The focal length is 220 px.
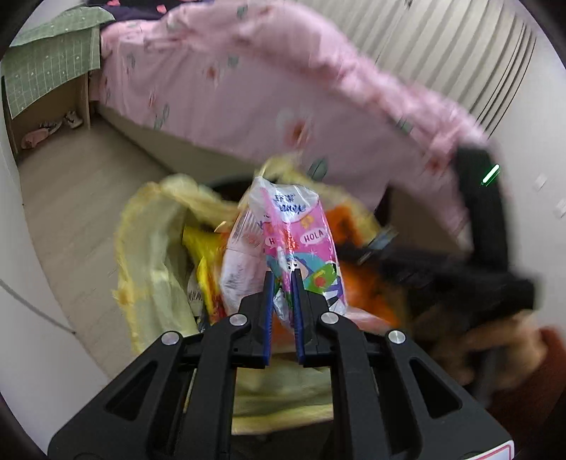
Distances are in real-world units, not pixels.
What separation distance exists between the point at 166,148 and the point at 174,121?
0.144 m

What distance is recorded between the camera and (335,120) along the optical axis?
1.384 ft

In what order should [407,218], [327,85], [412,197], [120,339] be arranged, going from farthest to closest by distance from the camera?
1. [120,339]
2. [327,85]
3. [412,197]
4. [407,218]

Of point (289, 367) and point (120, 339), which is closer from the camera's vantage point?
point (289, 367)

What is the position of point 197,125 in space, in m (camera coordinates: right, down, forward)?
(-0.260, -0.318, 0.598)

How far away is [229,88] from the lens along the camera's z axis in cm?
48.5

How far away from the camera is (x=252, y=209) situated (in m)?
0.152

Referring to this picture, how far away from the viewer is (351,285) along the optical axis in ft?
0.562

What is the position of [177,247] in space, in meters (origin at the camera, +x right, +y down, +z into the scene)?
(-0.084, 0.017, 0.162)

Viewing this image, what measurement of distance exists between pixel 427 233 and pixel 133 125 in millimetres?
1135

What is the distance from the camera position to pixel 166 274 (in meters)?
0.135

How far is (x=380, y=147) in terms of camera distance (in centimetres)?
40.8

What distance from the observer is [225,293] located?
135mm

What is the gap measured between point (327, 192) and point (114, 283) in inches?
26.42

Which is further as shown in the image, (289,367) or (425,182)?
(425,182)

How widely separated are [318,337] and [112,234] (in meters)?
0.810

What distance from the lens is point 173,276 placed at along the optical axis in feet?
0.463

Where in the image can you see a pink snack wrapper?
(300,241)
